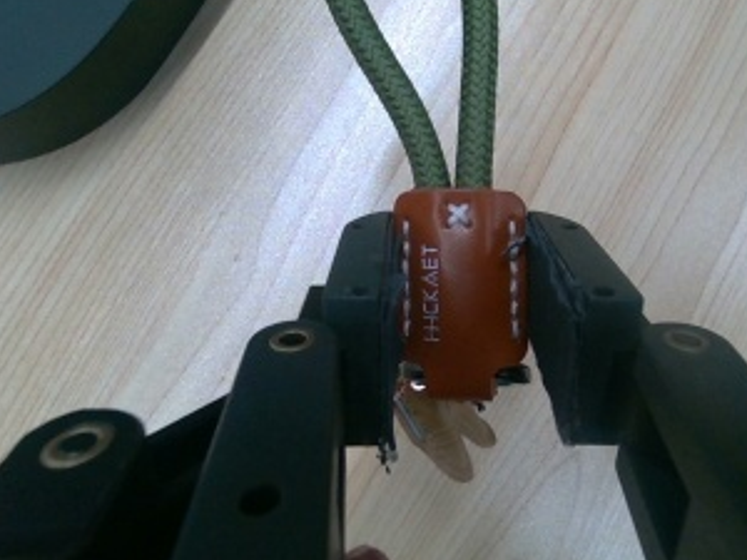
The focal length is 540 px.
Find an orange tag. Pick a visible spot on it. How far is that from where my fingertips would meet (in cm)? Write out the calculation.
Where the fingertips would meet: pixel (449, 243), depth: about 10.8 cm
Orange tag: pixel (459, 225), depth: about 9.8 cm
Ahead = object depth - fingertip depth = 9.8 - 10.8 = -1.0 cm
Right of the fingertips: about 0.1 cm
Down from the fingertips: about -0.3 cm
Distance = sqrt(ahead^2 + right^2 + down^2) = sqrt((-1.0)^2 + 0.1^2 + (-0.3)^2) = 1.0 cm
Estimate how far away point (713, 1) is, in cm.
18.9
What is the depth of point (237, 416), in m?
0.06
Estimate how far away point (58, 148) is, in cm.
17.8
